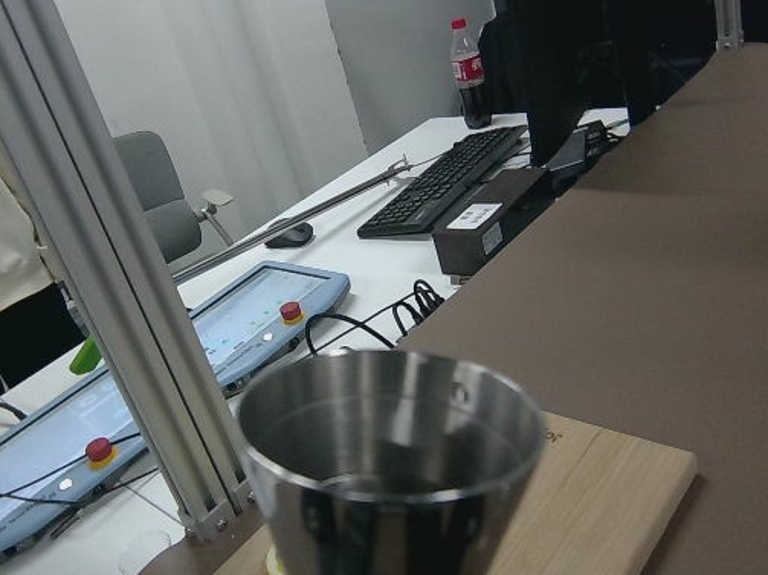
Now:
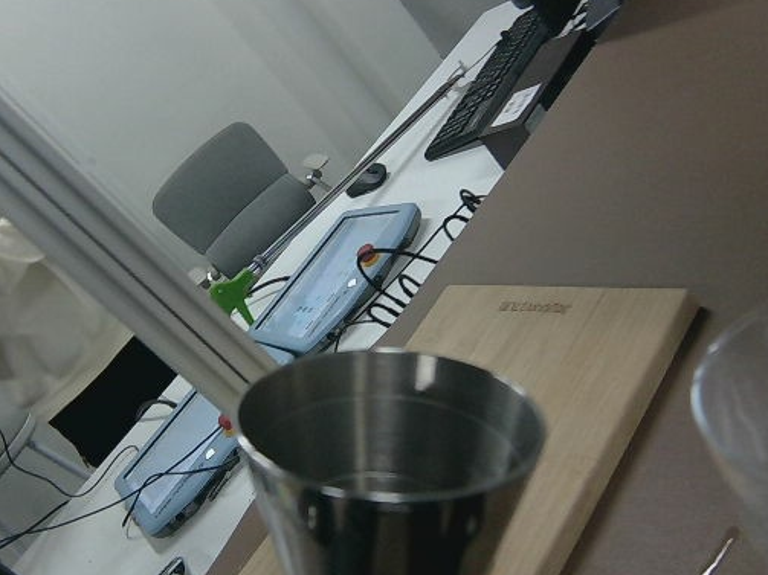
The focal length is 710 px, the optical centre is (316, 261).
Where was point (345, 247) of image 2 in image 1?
[258, 297]
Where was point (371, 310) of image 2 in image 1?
hidden
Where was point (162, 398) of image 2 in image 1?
[2, 402]
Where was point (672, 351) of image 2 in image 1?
[673, 512]
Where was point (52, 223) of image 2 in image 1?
[56, 179]
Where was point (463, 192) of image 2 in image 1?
[418, 283]
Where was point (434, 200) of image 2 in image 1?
[364, 278]
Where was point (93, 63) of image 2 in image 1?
hidden
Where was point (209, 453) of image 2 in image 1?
[65, 484]
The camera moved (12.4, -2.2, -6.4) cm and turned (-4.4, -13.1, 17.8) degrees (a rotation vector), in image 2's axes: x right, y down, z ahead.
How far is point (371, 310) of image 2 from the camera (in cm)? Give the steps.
In image 1: hidden, so can't triangulate
Depth by eye ≈ 96.9 cm
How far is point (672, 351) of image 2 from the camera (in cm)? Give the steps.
In image 1: (673, 512)
Lens distortion: small
Without the rotation = (673, 512) rotated by (4.4, 13.1, -17.8) degrees = (960, 325)
Parallax in x = 960 - 672 = 288 px
Pixels from centre = 960 - 316 = 644 px
Depth = (focal length × move right - pixels from centre × move ahead) / parallax = (710 × 12.4 - 644 × (-6.4)) / 288 = (8804 - (-4121.6)) / 288 = 12925.6 / 288 = 44.9 cm
